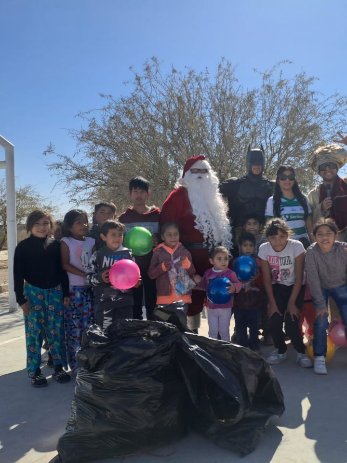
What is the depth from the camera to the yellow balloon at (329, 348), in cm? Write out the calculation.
Opposite edges: (306, 348), (336, 348)
Actual span across the line of sight ≈ 32.3 cm
Span in the image = 336 - 306 = 30 px
Focal length ≈ 400 px
Depth = focal length * actual span / span in the image = 400 * 32.3 / 30 = 430.7 cm
